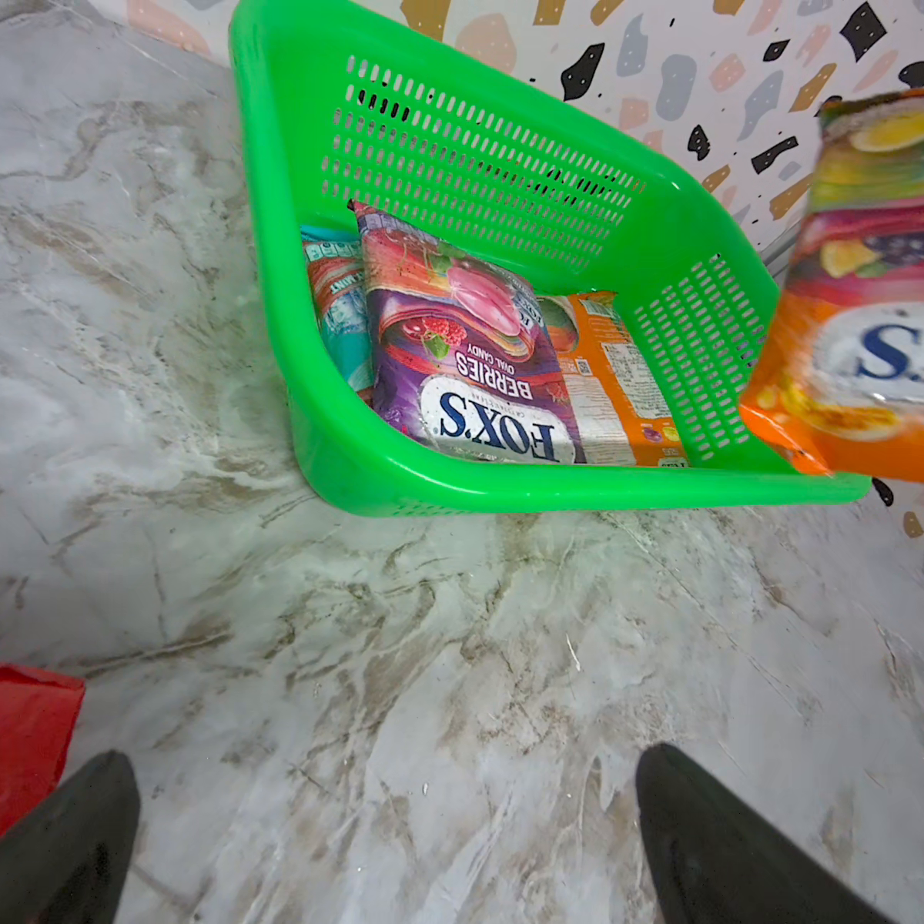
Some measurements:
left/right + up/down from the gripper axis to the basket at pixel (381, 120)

The gripper should go 0.2 cm left and 12.6 cm up.

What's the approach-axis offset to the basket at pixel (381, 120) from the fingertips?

Roughly 28.5 cm ahead of the tips.

